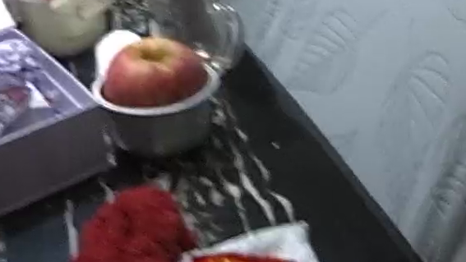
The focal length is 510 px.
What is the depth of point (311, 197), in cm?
35.3
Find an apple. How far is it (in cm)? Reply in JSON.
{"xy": [157, 71], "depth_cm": 36.2}
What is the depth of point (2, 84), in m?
0.415
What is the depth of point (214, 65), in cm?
48.8
